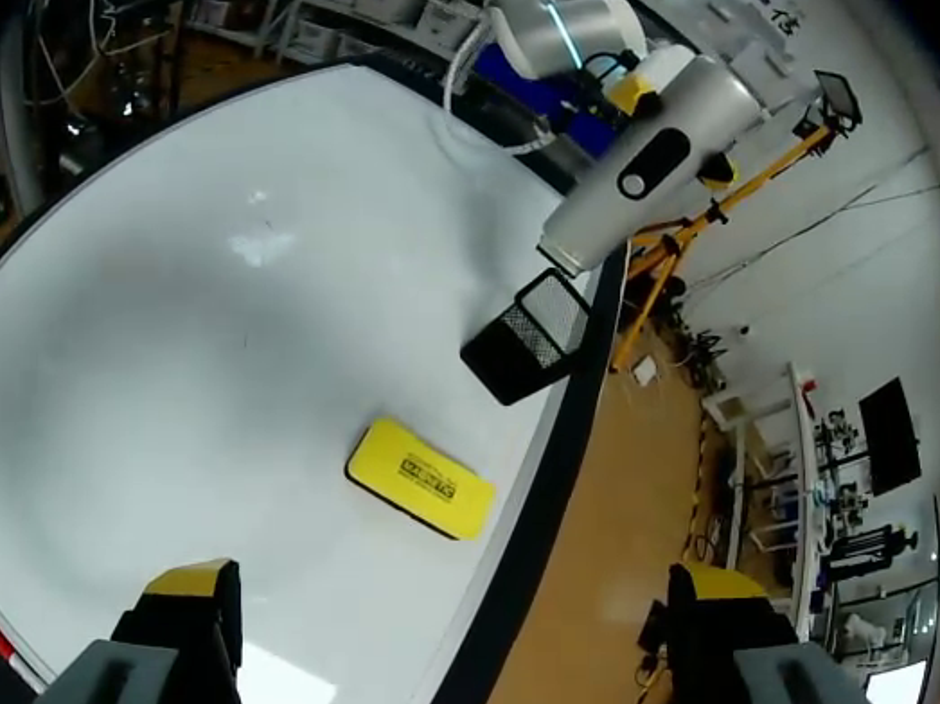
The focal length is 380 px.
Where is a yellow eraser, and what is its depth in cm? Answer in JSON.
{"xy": [392, 464], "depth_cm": 26.6}
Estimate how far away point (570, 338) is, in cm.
33.1
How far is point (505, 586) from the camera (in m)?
0.302
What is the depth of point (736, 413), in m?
2.427
